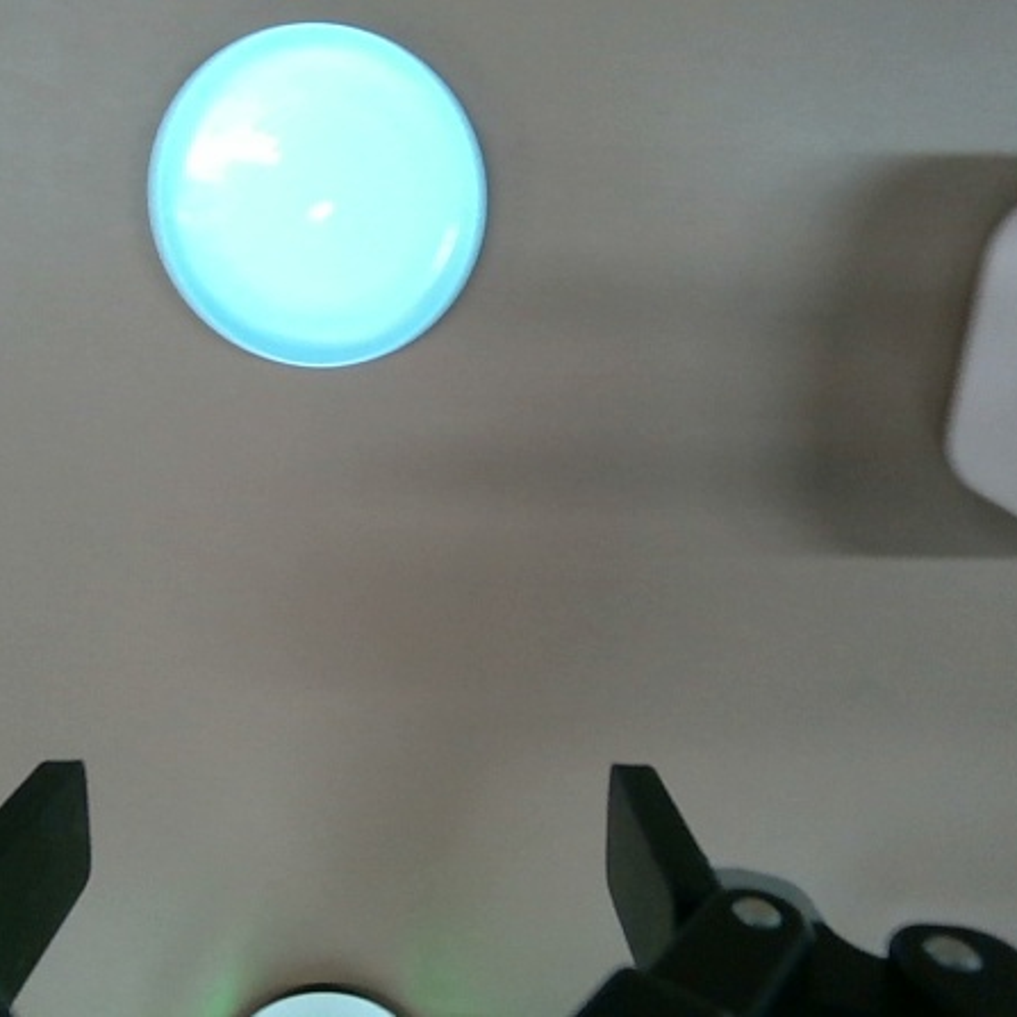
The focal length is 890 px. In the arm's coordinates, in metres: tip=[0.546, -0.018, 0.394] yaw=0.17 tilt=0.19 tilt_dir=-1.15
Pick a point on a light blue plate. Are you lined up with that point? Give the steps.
Light blue plate: pixel (317, 180)
Going straight down, the gripper lands at: (355, 411)
Gap right in the picture ≈ -0.016 m
Gap up in the picture ≈ 0.136 m
Picture right, in the arm's axes = (cos(yaw), sin(yaw)) = (cos(0.17), sin(0.17)) = (0.986, 0.169)
Picture up, in the arm's axes = (-sin(yaw), cos(yaw)) = (-0.169, 0.986)
Move = gap right × picture right + gap up × picture up = -0.016 × (0.986, 0.169) + 0.136 × (-0.169, 0.986) = (-0.039, 0.131) m
Target = tip + move = (0.546, -0.018) + (-0.039, 0.131) = (0.507, 0.113) m
Distance to move = √((-0.039)² + 0.131²) = 0.137 m
Lined up (within 0.02 m)? 0.137 ≥ 0.02, so no
